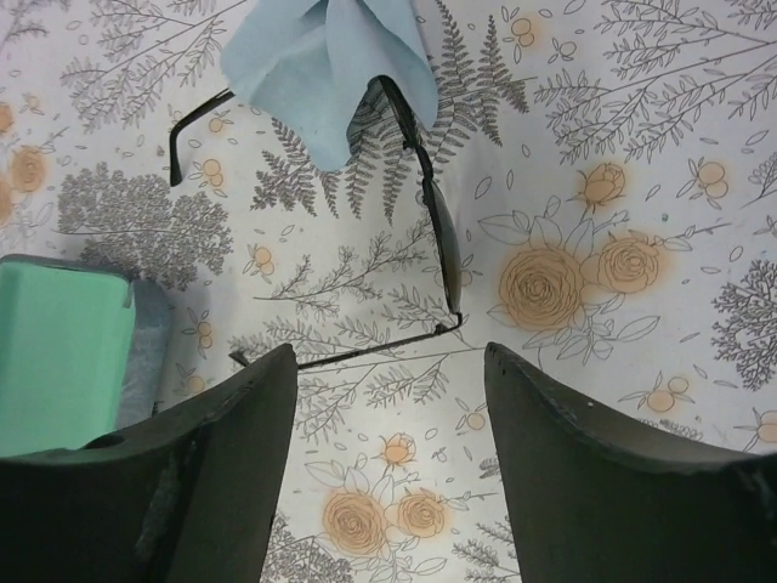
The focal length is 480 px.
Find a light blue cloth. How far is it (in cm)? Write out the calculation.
Location: (300, 60)
Opposite edges: (230, 85), (435, 85)
Apparent span = 435 − 230 = 205 px
True span ≈ 9.8 cm
Depth = focal length × true span ÷ apparent span = 480 × 9.8 ÷ 205 = 22.9 cm
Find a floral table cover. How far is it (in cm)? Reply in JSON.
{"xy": [602, 136], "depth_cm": 21.9}
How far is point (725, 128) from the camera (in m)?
0.206
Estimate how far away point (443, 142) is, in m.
0.239
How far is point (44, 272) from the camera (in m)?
0.265
